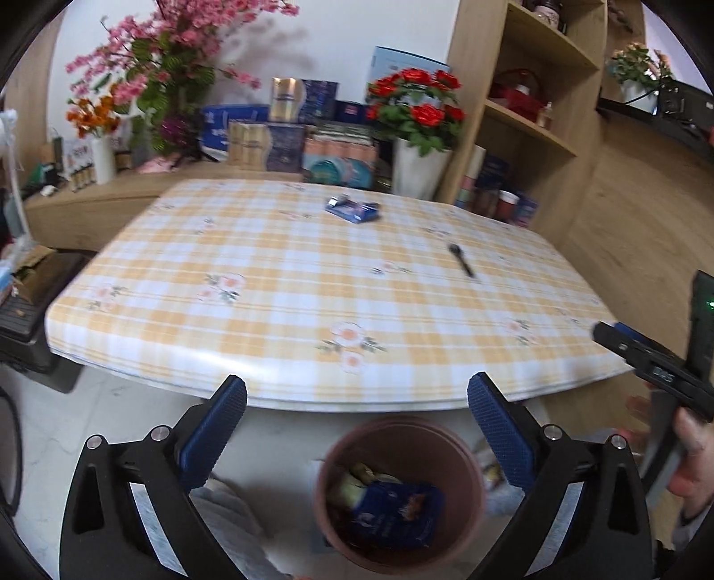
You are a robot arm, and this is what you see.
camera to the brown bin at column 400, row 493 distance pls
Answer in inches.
I'd say 16.7in.
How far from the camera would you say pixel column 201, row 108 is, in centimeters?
About 72.2cm.
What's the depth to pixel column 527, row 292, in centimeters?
Looks like 47.6cm.
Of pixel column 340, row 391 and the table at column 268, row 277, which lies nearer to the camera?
Pixel column 340, row 391 is in front.
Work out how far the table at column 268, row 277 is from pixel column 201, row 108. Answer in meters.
Somewhere around 0.882m.
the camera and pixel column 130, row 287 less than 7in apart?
no
